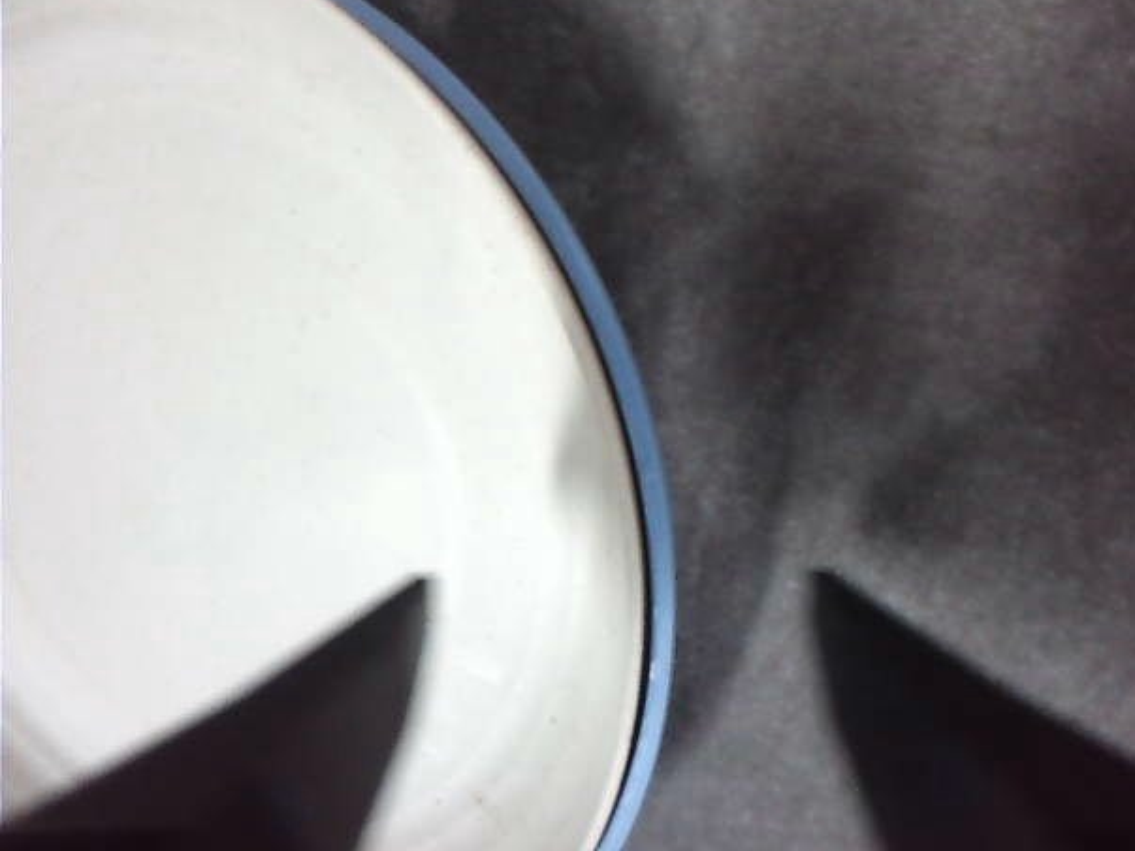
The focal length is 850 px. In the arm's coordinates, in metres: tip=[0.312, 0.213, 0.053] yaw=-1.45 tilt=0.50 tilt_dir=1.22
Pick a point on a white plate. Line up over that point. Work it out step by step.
White plate: pixel (307, 381)
Where the gripper would land: (647, 581)
Offset right in the image ≈ -0.066 m
Offset up in the image ≈ 0.026 m
Image right, in the arm's axes = (cos(yaw), sin(yaw)) = (cos(-1.45), sin(-1.45)) = (0.121, -0.993)
Image up, in the arm's axes = (-sin(yaw), cos(yaw)) = (0.993, 0.121)
Move = offset right * image right + offset up * image up = -0.066 * (0.121, -0.993) + 0.026 * (0.993, 0.121) = (0.018, 0.069) m
New position = tip + move = (0.312, 0.213) + (0.018, 0.069) = (0.330, 0.282) m
Length of the move = sqrt(0.018^2 + 0.069^2) = 0.071 m
Lined up before the move (within 0.02 m)? 0.071 >= 0.02, so no
